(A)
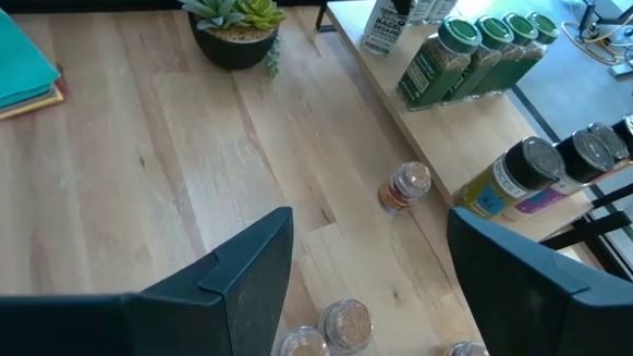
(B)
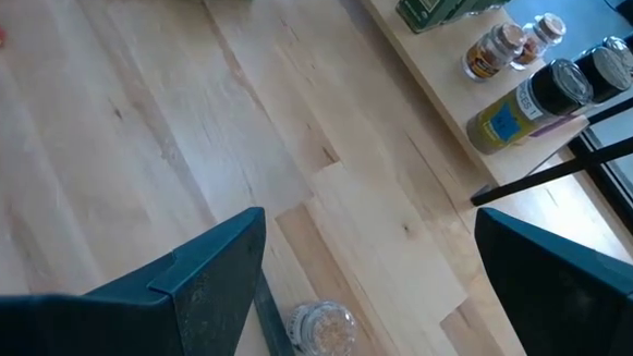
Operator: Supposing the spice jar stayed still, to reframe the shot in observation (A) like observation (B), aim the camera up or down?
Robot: down
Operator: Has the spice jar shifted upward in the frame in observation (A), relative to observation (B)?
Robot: no
